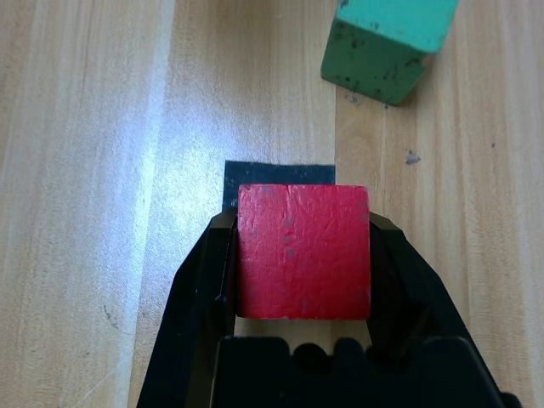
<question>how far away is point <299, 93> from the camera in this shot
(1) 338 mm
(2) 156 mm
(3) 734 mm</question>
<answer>2</answer>
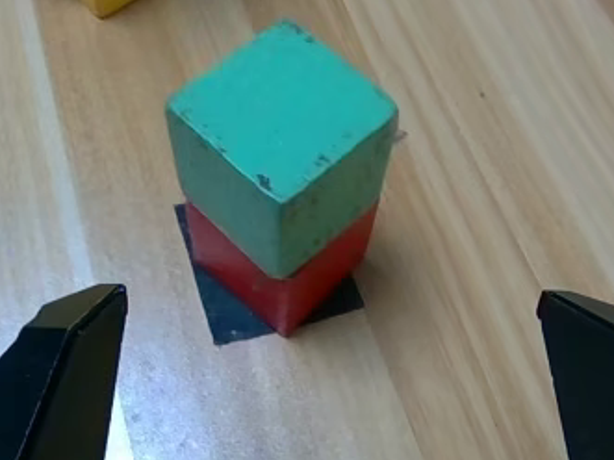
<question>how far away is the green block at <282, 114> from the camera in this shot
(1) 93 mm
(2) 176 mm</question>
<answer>2</answer>
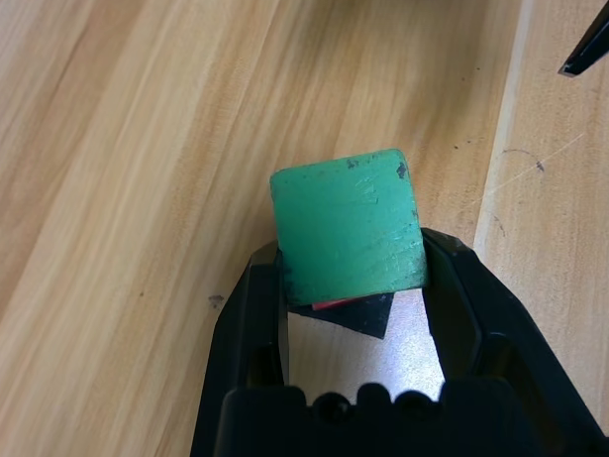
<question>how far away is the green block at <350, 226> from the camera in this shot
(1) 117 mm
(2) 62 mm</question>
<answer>1</answer>
